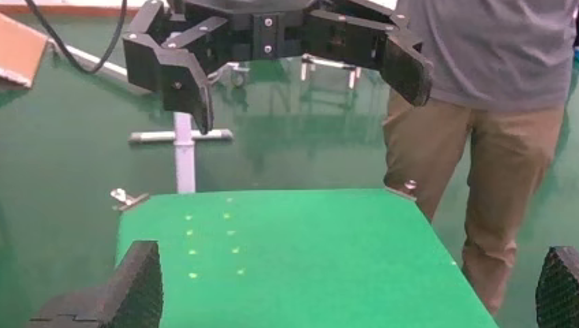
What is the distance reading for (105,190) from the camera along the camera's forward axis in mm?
2188

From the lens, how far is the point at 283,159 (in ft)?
8.444

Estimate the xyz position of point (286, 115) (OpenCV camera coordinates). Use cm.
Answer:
(-1.3, -23.4, 298.8)

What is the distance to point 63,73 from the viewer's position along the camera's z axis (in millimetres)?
3289

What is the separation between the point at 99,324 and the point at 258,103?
9.992ft

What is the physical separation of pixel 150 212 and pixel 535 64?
2.510 ft

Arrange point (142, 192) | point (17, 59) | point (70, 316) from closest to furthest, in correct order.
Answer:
point (70, 316)
point (142, 192)
point (17, 59)

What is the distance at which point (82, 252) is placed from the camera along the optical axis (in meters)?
1.859

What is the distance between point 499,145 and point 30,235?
4.866ft

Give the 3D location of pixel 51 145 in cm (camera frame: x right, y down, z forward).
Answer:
(-97.8, -7.1, 251.5)

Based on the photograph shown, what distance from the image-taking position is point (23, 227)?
1978mm

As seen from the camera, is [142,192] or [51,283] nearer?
[51,283]

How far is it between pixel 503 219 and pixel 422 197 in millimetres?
198

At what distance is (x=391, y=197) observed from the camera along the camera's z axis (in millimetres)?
1155

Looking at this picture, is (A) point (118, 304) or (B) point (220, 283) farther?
(B) point (220, 283)

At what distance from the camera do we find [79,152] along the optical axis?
8.094 ft

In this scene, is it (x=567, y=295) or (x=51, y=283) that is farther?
(x=51, y=283)

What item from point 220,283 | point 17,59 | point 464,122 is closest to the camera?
point 220,283

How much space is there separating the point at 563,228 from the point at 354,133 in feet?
3.357

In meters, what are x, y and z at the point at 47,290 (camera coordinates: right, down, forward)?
(-0.690, 0.361, 1.698)

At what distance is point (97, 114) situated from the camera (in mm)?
2807

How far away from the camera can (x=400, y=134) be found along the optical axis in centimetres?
120.0

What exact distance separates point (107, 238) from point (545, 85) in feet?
4.567
